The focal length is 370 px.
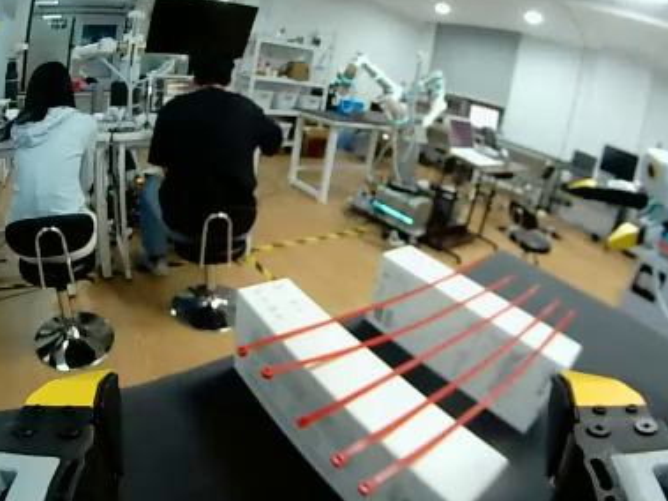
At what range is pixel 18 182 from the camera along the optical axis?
33.74 inches

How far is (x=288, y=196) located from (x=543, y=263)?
2356 millimetres

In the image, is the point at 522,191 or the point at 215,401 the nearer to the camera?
the point at 215,401

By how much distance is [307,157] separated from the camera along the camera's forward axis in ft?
15.038

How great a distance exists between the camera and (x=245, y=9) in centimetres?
176.9

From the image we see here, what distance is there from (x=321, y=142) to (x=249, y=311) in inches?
180.25

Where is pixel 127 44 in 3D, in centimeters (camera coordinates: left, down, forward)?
(160.5, -154.0, 223.3)

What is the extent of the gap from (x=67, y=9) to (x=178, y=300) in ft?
15.972

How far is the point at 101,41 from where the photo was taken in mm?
2071

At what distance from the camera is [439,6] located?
4.209 m

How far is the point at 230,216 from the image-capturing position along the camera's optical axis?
1.350 meters

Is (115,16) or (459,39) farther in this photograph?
(459,39)

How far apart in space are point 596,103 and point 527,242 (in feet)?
9.973

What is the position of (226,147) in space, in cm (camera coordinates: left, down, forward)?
(41.4, -39.0, 135.2)

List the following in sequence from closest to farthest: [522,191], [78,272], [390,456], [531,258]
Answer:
[390,456], [78,272], [531,258], [522,191]

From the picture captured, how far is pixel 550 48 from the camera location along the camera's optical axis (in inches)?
153.44

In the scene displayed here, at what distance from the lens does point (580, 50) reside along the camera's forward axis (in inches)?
139.64

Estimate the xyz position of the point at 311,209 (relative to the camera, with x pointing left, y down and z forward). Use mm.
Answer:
(194, -349, 3148)

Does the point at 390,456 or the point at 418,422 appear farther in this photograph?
the point at 418,422

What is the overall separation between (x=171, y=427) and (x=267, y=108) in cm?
456.4

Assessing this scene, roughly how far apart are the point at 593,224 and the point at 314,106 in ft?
12.721

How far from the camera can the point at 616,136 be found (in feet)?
11.308

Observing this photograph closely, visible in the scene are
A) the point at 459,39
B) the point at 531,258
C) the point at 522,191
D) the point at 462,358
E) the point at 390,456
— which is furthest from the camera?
the point at 459,39
